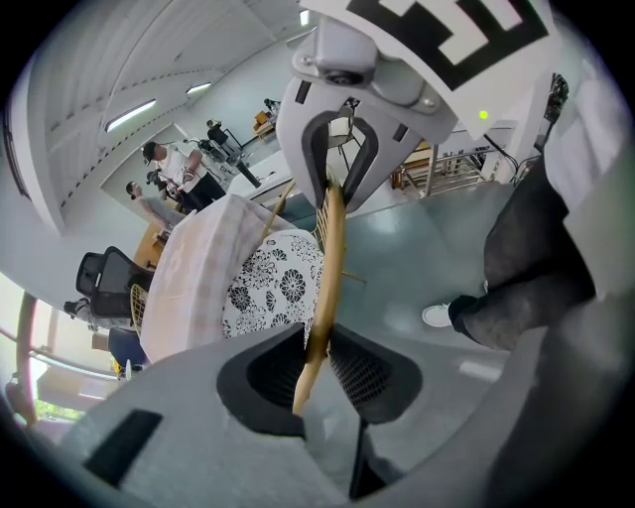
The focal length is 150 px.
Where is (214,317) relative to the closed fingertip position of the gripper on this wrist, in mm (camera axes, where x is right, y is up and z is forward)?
(-271, -117, 211)

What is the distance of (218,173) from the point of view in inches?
138.63

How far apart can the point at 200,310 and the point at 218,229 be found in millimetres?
224

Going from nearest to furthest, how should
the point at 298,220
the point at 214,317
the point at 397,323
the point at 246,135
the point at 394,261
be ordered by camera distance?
the point at 214,317 < the point at 397,323 < the point at 394,261 < the point at 298,220 < the point at 246,135

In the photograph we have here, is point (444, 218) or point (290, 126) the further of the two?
point (444, 218)

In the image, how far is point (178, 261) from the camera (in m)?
0.436

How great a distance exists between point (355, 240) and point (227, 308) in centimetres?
83.1

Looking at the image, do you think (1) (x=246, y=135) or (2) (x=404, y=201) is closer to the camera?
(2) (x=404, y=201)

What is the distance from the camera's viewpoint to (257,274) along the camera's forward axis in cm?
44.2

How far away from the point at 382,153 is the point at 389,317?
0.817 meters

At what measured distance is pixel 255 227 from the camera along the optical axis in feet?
1.698

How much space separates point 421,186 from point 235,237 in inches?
56.15

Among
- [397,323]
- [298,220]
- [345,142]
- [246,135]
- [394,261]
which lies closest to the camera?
[397,323]

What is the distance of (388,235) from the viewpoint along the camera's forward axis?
0.898m

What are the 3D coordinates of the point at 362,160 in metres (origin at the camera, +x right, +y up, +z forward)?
(0.036, 0.072, 0.106)

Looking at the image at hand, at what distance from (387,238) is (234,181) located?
1.225 meters

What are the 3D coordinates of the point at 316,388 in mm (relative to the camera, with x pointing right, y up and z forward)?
(-10, -803, 688)

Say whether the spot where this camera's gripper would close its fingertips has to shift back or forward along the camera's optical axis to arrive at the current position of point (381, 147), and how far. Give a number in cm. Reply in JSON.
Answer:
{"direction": "back", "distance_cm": 2.1}

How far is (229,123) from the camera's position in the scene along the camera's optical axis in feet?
12.811

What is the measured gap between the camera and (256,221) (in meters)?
0.525

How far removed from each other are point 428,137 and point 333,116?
6.3cm

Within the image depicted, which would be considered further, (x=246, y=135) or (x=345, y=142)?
(x=246, y=135)

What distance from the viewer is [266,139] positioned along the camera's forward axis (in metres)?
4.062

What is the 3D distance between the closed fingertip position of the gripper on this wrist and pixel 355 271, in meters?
0.820

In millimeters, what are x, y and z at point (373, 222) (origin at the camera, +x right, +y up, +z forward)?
(383, 191, 982)

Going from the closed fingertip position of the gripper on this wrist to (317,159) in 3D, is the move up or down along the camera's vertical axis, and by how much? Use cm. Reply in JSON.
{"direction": "up", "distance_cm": 12.9}

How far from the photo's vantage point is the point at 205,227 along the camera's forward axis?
0.424 m
